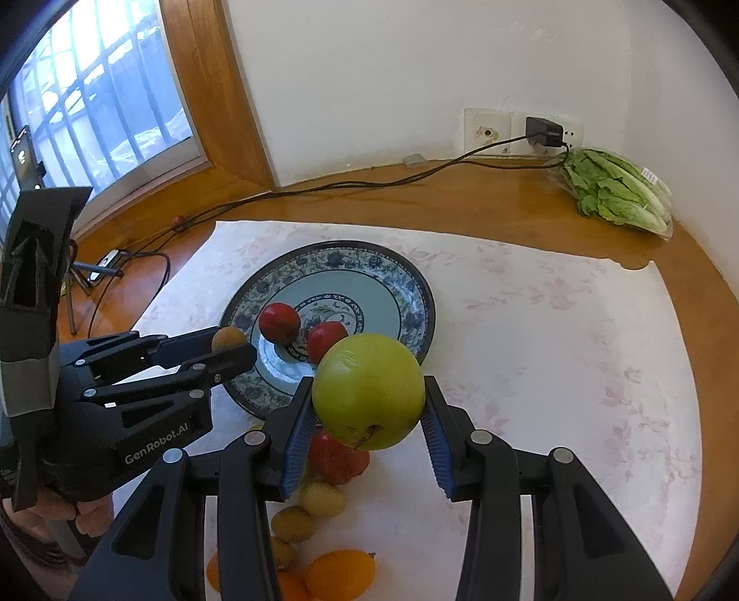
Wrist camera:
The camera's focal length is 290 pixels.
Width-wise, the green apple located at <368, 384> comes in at 4.1 cm.
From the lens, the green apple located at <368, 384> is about 9.1 cm away.
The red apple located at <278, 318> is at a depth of 19.9 cm.
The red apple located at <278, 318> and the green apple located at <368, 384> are 12.9 cm apart.
